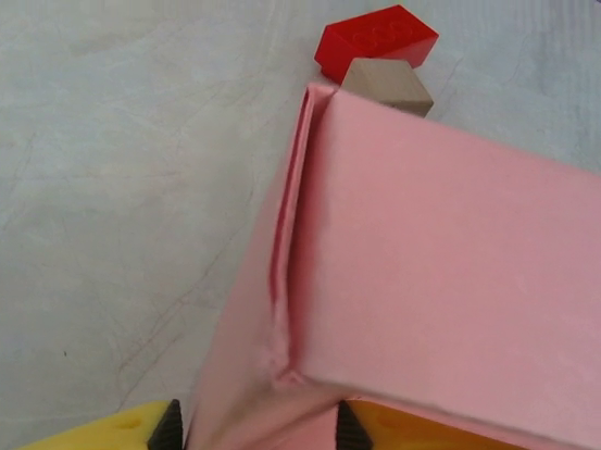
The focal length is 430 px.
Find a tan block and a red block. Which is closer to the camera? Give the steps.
Tan block: at (390, 87), depth ~ 18.5 cm
Red block: at (377, 41), depth ~ 21.7 cm
Depths: 18.5 < 21.7
Answer: tan block
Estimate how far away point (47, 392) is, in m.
0.120
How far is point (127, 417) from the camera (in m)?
0.080
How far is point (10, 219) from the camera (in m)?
0.145
